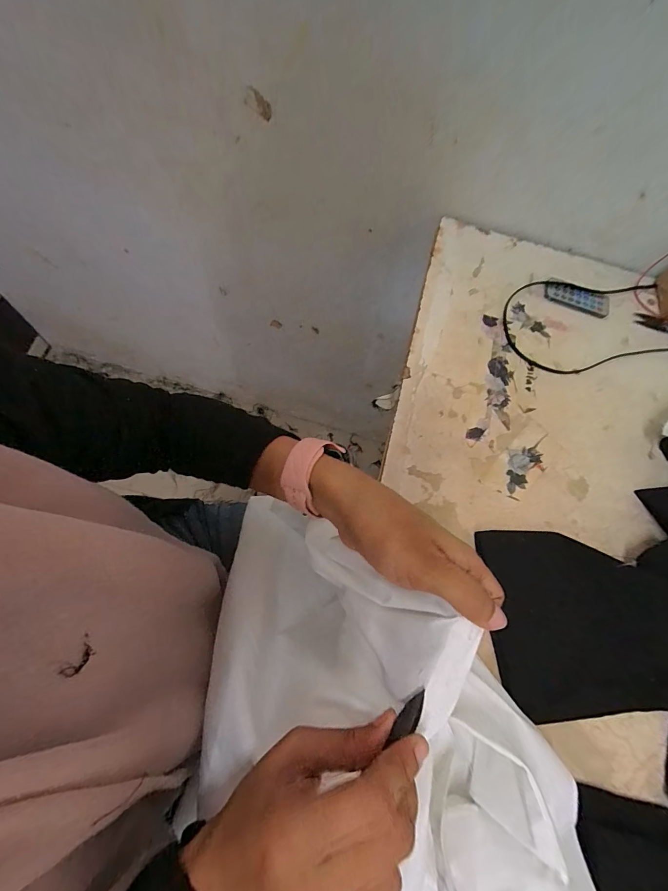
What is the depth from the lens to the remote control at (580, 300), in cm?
47.0
